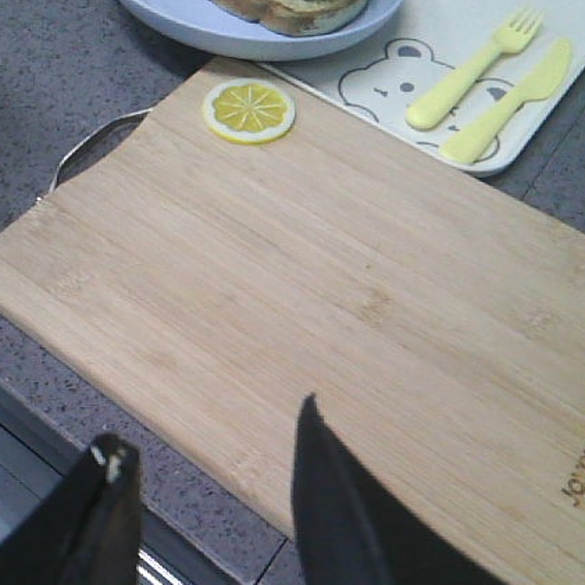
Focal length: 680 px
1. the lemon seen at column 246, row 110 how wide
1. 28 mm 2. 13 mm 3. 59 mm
3
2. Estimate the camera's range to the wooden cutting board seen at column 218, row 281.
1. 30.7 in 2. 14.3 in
2
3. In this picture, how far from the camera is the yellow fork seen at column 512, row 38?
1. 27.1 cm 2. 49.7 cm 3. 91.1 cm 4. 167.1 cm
2
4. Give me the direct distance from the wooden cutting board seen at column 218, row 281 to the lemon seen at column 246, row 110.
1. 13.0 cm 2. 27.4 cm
1
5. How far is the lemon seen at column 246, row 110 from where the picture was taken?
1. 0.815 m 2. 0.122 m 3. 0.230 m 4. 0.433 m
4
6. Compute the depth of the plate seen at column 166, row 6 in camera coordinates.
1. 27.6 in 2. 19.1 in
2
